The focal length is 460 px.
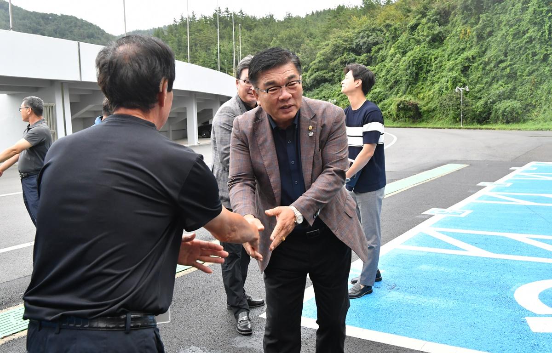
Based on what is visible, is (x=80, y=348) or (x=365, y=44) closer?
(x=80, y=348)

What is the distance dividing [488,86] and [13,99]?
39.8 metres

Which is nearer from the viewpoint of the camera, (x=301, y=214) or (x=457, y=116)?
(x=301, y=214)

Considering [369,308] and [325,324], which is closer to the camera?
[325,324]

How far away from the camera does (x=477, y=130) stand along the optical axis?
36.9 m

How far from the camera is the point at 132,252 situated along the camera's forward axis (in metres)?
1.61

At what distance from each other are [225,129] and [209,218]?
2345 mm

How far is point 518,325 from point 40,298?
3733mm

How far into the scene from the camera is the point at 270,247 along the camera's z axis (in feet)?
8.19

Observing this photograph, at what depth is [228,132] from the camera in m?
4.05

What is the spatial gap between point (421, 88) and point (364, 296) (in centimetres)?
5032

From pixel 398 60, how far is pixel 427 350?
5604 cm

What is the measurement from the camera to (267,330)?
2.80m

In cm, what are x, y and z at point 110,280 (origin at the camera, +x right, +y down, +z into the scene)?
(-57, 36, 158)

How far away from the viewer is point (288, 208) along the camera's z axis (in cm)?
252

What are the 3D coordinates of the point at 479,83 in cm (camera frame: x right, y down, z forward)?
(1966, -897, 4434)

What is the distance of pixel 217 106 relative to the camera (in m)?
35.4

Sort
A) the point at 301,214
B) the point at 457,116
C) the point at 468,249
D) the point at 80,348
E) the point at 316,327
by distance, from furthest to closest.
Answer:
the point at 457,116 > the point at 468,249 > the point at 316,327 > the point at 301,214 > the point at 80,348

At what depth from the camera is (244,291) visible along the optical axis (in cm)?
420

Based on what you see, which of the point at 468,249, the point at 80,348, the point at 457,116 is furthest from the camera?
the point at 457,116

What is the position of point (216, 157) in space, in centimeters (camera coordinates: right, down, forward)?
(-54, -17, 421)

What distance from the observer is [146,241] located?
1.65m

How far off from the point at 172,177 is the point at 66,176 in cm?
36
